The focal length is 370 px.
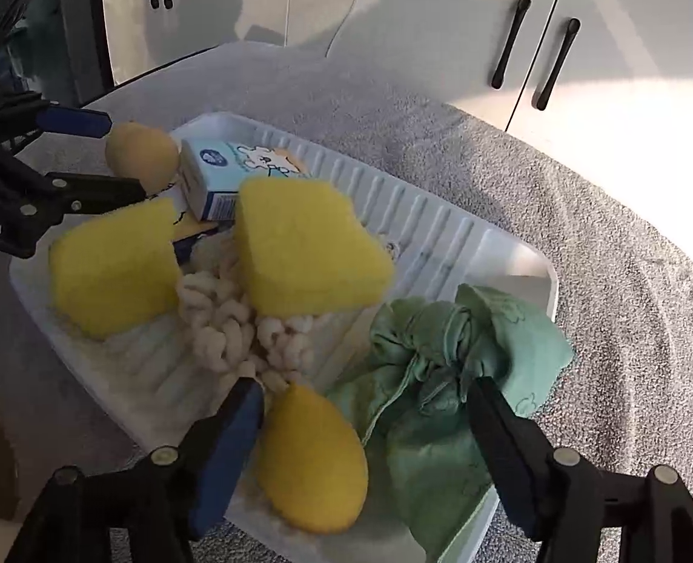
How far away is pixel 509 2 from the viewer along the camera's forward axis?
1.016 feet

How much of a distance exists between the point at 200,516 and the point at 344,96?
0.379 metres

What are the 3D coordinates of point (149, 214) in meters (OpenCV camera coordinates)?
(-0.082, -0.028, 0.137)

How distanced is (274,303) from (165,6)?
0.833 meters

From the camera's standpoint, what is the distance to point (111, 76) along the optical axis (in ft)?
2.893

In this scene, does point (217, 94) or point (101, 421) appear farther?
point (217, 94)

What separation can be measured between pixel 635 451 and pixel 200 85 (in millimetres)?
501

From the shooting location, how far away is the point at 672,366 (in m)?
0.188

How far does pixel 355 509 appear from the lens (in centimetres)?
11.0

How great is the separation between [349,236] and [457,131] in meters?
0.252

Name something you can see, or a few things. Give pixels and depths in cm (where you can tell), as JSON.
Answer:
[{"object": "knotted cream rope", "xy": [229, 320]}, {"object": "green cloth", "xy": [422, 381], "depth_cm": 13.8}, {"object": "yellow egg-shaped sponge", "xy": [311, 462], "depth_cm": 10.9}]

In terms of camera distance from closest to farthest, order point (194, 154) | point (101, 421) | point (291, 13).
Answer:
1. point (101, 421)
2. point (194, 154)
3. point (291, 13)

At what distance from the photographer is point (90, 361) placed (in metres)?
0.134

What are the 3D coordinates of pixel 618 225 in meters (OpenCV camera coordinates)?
(0.260, -0.056, 0.284)

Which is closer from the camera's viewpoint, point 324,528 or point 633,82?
point 324,528

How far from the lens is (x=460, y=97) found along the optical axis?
0.434 meters

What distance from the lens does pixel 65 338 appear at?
0.133 metres

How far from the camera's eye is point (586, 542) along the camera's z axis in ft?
0.142
